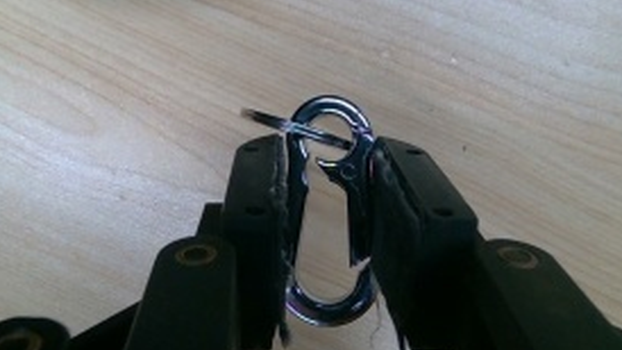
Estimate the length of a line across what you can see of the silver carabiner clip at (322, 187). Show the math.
Real span ≈ 5.6 cm
Opposite edges: (304, 105), (352, 318)
Span in the image = √((352 - 304)² + (318 - 105)²) = 218 px
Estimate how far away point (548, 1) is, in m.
0.142
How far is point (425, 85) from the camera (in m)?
0.146
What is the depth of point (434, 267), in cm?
7.6
